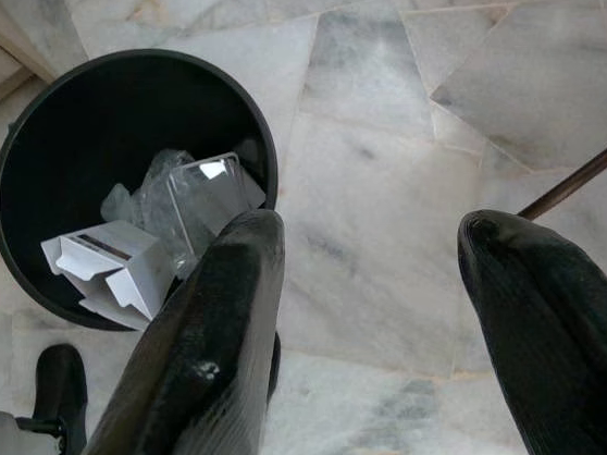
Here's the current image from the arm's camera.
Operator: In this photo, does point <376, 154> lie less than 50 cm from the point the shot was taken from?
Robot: Nope.
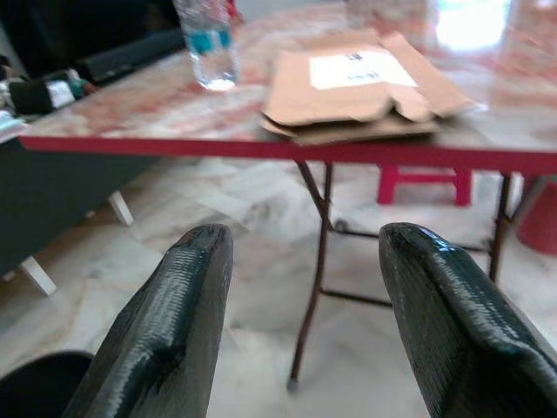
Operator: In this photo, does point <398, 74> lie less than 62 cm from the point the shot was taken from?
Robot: Yep.
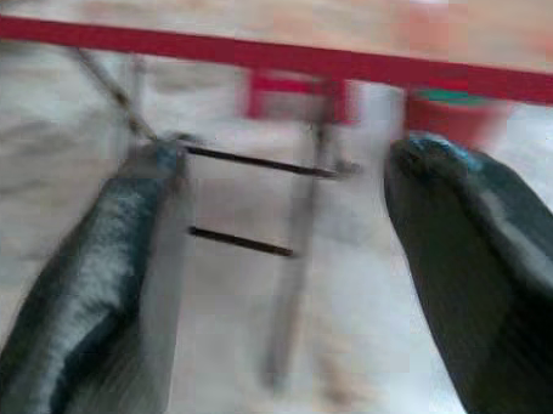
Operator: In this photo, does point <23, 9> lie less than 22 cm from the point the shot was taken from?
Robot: Nope.
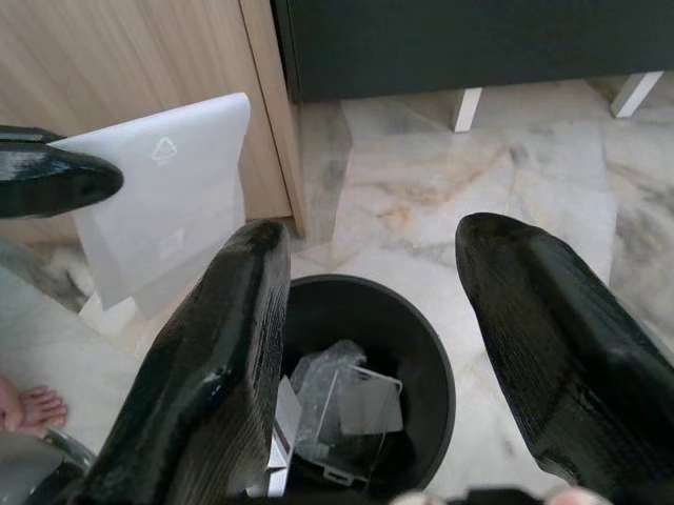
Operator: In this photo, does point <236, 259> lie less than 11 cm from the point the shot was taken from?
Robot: Yep.
